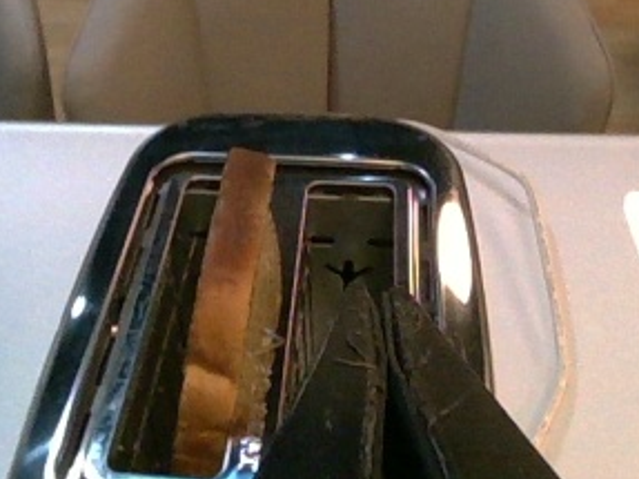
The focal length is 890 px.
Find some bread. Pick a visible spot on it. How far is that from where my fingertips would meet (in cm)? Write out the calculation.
Where the fingertips would meet: pixel (372, 316), depth ≈ 10.0 cm
Bread: pixel (230, 346), depth ≈ 29.2 cm
Forward = object depth - fingertip depth = 29.2 - 10.0 = 19.2 cm
Right of the fingertips ≈ -3.2 cm
Down from the fingertips ≈ 5.3 cm
Total distance = √(forward² + right² + down²) = √(19.2² + (-3.2)² + 5.3²) = 20.2 cm
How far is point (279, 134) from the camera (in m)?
0.413
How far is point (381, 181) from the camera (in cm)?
38.9
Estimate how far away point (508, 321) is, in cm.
57.0
